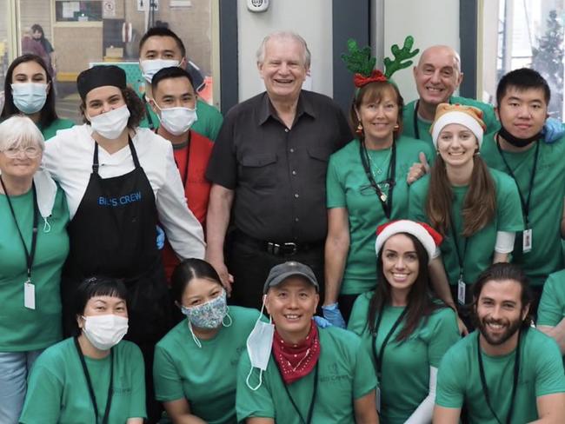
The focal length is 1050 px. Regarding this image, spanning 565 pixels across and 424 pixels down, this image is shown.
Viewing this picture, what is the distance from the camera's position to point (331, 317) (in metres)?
4.84

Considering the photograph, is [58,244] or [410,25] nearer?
[58,244]

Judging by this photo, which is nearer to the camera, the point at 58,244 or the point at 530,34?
the point at 58,244

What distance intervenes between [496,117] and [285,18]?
1.40m

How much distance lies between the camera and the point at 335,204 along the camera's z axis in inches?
190

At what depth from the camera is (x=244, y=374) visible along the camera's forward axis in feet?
14.4

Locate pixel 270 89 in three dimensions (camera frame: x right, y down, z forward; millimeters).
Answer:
(-54, -567, 4852)

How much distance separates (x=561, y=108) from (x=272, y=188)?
6.82 feet

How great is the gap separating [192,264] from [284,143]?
73 cm

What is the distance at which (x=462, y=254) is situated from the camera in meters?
4.75

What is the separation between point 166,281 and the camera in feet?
15.6

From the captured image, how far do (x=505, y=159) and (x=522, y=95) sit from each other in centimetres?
31

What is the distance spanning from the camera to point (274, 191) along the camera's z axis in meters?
4.84

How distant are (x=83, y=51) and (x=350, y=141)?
1.83 metres

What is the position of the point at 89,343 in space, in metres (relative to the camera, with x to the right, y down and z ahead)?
(-0.81, 0.55, 4.41)

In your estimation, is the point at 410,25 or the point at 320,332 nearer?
the point at 320,332

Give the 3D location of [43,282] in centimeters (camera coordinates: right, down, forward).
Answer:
(-101, 30, 443)

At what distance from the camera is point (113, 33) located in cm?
596

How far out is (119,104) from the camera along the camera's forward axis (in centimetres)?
450

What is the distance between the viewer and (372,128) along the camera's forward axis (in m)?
4.77

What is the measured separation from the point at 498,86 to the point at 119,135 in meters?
1.78
